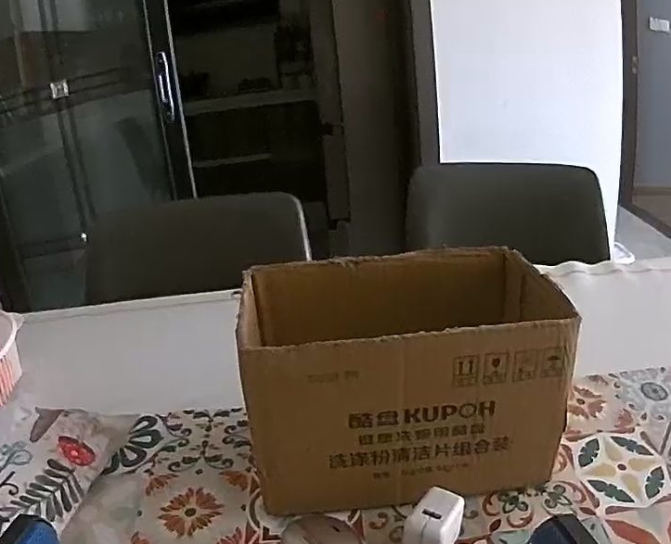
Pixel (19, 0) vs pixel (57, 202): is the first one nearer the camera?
yes

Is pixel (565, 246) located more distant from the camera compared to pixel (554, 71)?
no

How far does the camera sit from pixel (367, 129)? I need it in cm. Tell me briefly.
Somewhere near 179 cm.

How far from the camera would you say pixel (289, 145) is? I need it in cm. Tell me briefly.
It's about 305 cm away.

